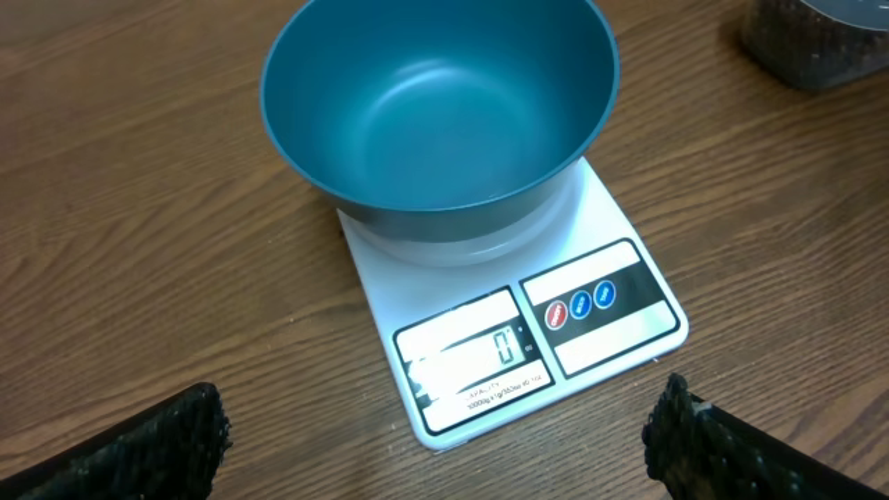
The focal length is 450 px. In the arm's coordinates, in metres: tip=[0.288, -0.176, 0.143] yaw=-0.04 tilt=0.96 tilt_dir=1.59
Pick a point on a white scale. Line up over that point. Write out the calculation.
White scale: at (522, 311)
Going straight down, the gripper lands at: (466, 460)
Offset right in the image ≈ 0.031 m
Offset up in the image ≈ 0.070 m
Image right, in the arm's axes = (cos(yaw), sin(yaw)) = (cos(-0.04), sin(-0.04)) = (0.999, -0.040)
Image up, in the arm's axes = (-sin(yaw), cos(yaw)) = (0.040, 0.999)
Move = offset right × image right + offset up × image up = 0.031 × (0.999, -0.040) + 0.070 × (0.040, 0.999) = (0.034, 0.069) m
Goal = tip + move = (0.288, -0.176) + (0.034, 0.069) = (0.322, -0.107) m
Length of the move = √(0.034² + 0.069²) = 0.077 m
Lined up before moving (within 0.02 m)? 0.077 ≥ 0.02, so no
